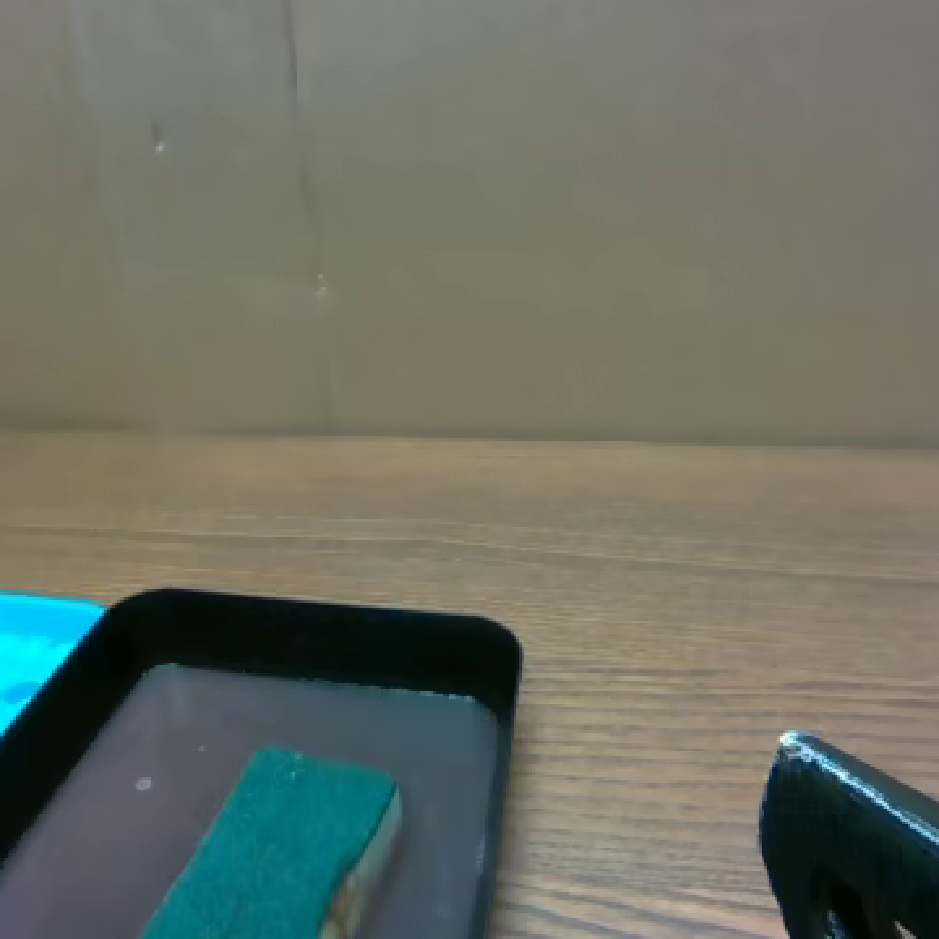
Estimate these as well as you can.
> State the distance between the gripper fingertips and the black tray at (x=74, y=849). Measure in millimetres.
261 millimetres, roughly.
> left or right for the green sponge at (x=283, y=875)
From what I can see, left.
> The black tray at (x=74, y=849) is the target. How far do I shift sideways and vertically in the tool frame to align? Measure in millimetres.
Move the gripper 103 millimetres left and 186 millimetres down.
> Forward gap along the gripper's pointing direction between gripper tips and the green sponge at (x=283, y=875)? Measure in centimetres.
Approx. 11.3 centimetres.
